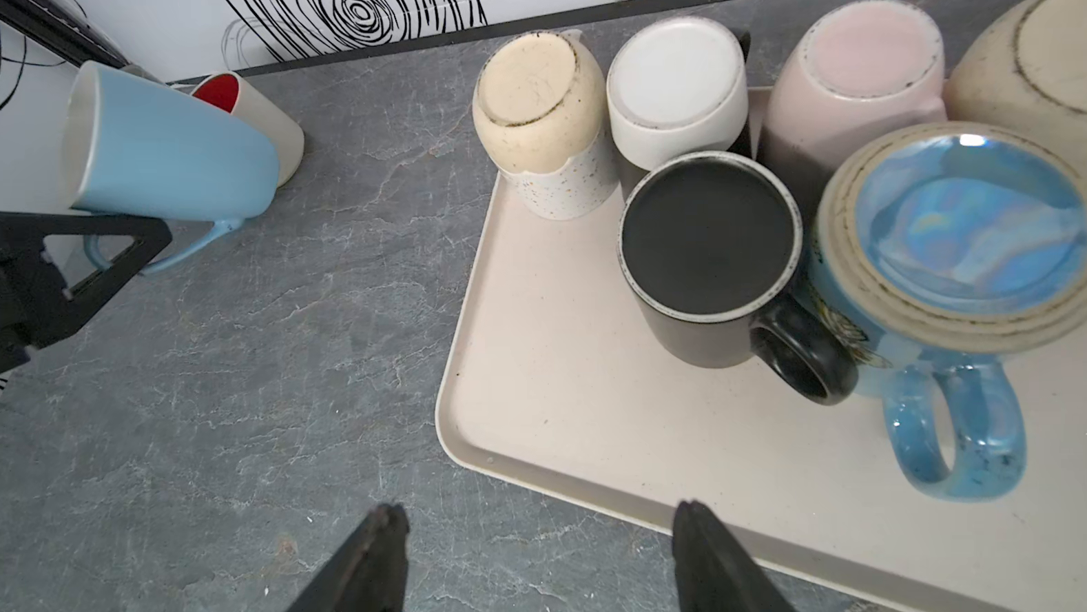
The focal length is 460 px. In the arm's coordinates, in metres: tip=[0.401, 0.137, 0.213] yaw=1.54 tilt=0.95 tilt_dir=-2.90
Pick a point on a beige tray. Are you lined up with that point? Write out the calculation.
Beige tray: pixel (1070, 570)
Going straight down, the gripper lands at: (655, 500)
Error right in the image: about 0.175 m
Error up in the image: about -0.027 m
Image right, in the arm's axes = (cos(yaw), sin(yaw)) = (cos(1.54), sin(1.54)) = (0.031, 1.000)
Image up, in the arm's axes = (-sin(yaw), cos(yaw)) = (-1.000, 0.031)
Move = error right * image right + error up * image up = 0.175 * (0.031, 1.000) + (-0.027) * (-1.000, 0.031) = (0.032, 0.174) m
Target = tip + move = (0.401, 0.137) + (0.032, 0.174) = (0.433, 0.311) m
Length of the move = sqrt(0.032^2 + 0.174^2) = 0.177 m
Lined up (within 0.02 m)? 0.177 >= 0.02, so no
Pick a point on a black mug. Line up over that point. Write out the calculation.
Black mug: pixel (712, 220)
Going straight down, the gripper lands at: (655, 500)
Error right in the image: about 0.051 m
Error up in the image: about 0.109 m
Image right, in the arm's axes = (cos(yaw), sin(yaw)) = (cos(1.54), sin(1.54)) = (0.031, 1.000)
Image up, in the arm's axes = (-sin(yaw), cos(yaw)) = (-1.000, 0.031)
Move = error right * image right + error up * image up = 0.051 * (0.031, 1.000) + 0.109 * (-1.000, 0.031) = (-0.107, 0.054) m
Target = tip + move = (0.401, 0.137) + (-0.107, 0.054) = (0.294, 0.191) m
Length of the move = sqrt((-0.107)^2 + 0.054^2) = 0.120 m
Lined up before the move (within 0.02 m)? 0.120 >= 0.02, so no
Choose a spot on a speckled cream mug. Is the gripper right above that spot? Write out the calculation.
Speckled cream mug: pixel (537, 102)
Going straight down, the gripper lands at: (655, 500)
Error right in the image: about -0.032 m
Error up in the image: about 0.199 m
Image right, in the arm's axes = (cos(yaw), sin(yaw)) = (cos(1.54), sin(1.54)) = (0.031, 1.000)
Image up, in the arm's axes = (-sin(yaw), cos(yaw)) = (-1.000, 0.031)
Move = error right * image right + error up * image up = -0.032 * (0.031, 1.000) + 0.199 * (-1.000, 0.031) = (-0.200, -0.026) m
Target = tip + move = (0.401, 0.137) + (-0.200, -0.026) = (0.201, 0.111) m
Length of the move = sqrt((-0.200)^2 + (-0.026)^2) = 0.202 m
Lined up (within 0.02 m)? 0.202 >= 0.02, so no
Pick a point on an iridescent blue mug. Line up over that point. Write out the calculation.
Iridescent blue mug: pixel (960, 242)
Going straight down, the gripper lands at: (655, 500)
Error right in the image: about 0.125 m
Error up in the image: about 0.075 m
Image right, in the arm's axes = (cos(yaw), sin(yaw)) = (cos(1.54), sin(1.54)) = (0.031, 1.000)
Image up, in the arm's axes = (-sin(yaw), cos(yaw)) = (-1.000, 0.031)
Move = error right * image right + error up * image up = 0.125 * (0.031, 1.000) + 0.075 * (-1.000, 0.031) = (-0.071, 0.127) m
Target = tip + move = (0.401, 0.137) + (-0.071, 0.127) = (0.330, 0.264) m
Length of the move = sqrt((-0.071)^2 + 0.127^2) = 0.145 m
Lined up before the move (within 0.02 m)? 0.145 >= 0.02, so no
